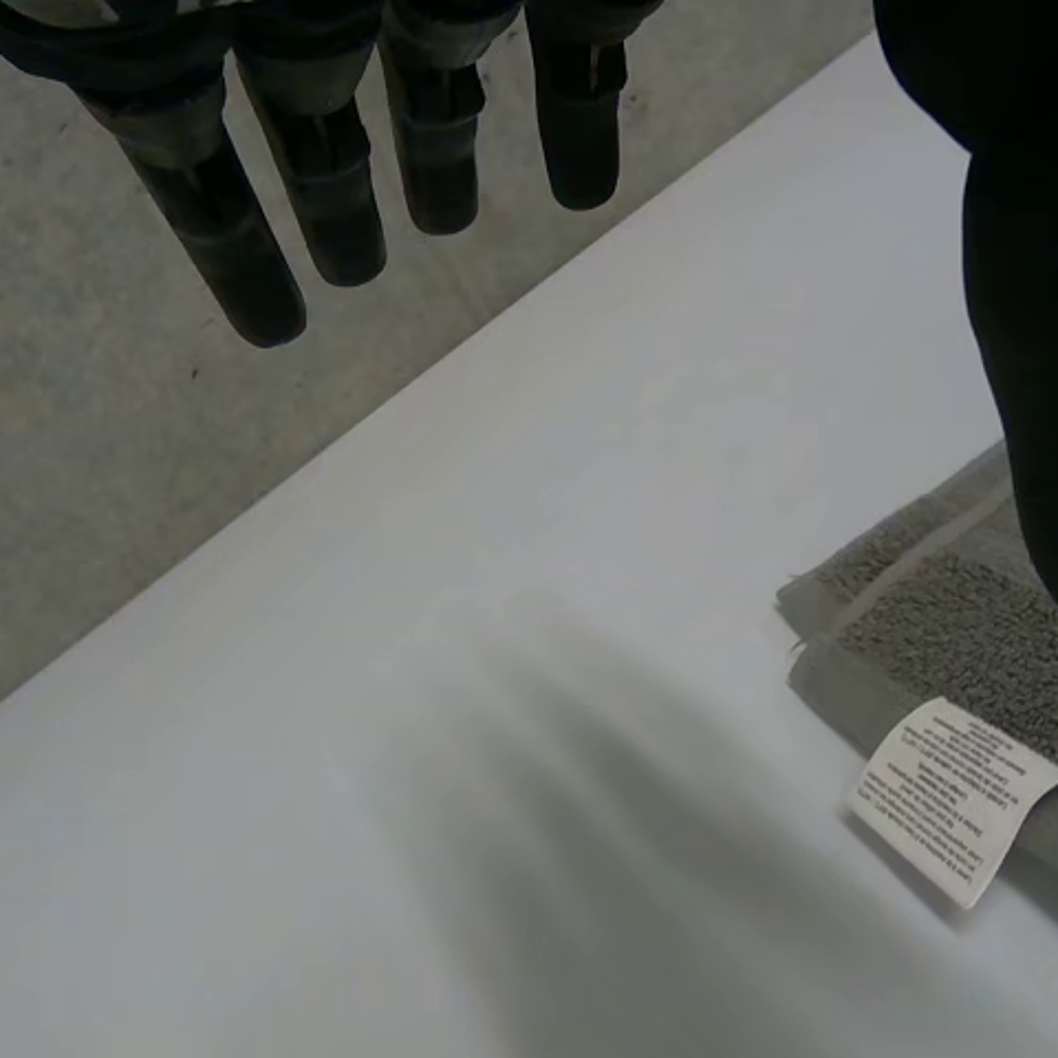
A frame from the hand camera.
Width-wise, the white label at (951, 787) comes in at 4 cm.
